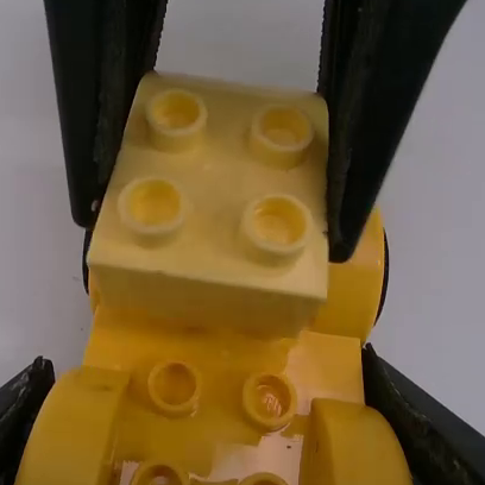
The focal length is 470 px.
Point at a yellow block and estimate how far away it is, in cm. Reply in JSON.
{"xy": [210, 239], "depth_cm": 7.0}
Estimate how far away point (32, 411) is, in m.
0.081
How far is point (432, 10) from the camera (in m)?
0.054
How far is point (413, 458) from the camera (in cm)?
7.1
